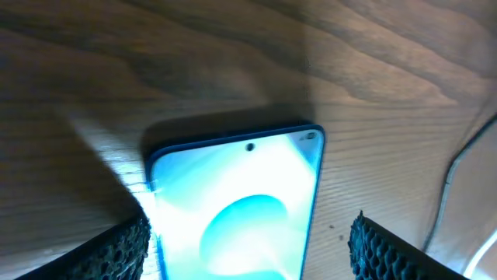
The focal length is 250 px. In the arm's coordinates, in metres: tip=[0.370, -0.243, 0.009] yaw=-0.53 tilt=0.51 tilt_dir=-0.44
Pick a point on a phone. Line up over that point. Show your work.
Phone: at (234, 183)
Going straight down, the gripper lands at: (234, 211)
Offset right in the picture ≈ -0.001 m
Offset up in the picture ≈ 0.015 m
Picture right, in the arm's axes = (cos(yaw), sin(yaw)) = (cos(-0.53), sin(-0.53)) = (0.863, -0.506)
Picture up, in the arm's axes = (-sin(yaw), cos(yaw)) = (0.506, 0.863)
Move = offset right × picture right + offset up × picture up = -0.001 × (0.863, -0.506) + 0.015 × (0.506, 0.863) = (0.007, 0.013) m
New position = tip + move = (0.370, -0.243) + (0.007, 0.013) = (0.377, -0.230) m
Distance to move = √(0.007² + 0.013²) = 0.015 m
Lined up before moving (within 0.02 m)? 0.015 < 0.02, so yes
